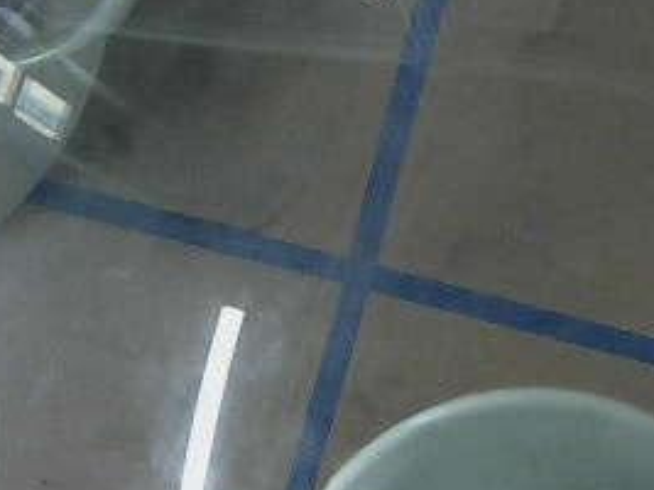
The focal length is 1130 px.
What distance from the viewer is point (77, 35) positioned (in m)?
0.21

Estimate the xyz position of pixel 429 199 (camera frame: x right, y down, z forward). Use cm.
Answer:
(3.3, -1.5, 36.2)

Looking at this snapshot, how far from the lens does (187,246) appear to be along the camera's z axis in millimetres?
322

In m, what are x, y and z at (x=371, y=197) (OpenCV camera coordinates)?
(0.014, -0.015, 0.359)

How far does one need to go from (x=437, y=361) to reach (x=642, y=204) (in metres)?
0.09

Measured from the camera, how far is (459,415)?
152mm

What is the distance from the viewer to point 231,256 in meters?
0.34

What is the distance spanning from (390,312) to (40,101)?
0.590 feet

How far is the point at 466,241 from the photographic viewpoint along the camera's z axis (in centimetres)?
36.9

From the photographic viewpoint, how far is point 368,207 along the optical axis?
0.36m

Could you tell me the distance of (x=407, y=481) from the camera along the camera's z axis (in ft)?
0.50

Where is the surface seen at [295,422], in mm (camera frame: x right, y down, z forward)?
(-10, 58, 378)

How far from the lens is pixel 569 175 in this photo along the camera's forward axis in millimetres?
354

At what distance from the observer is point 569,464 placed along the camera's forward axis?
14.9cm
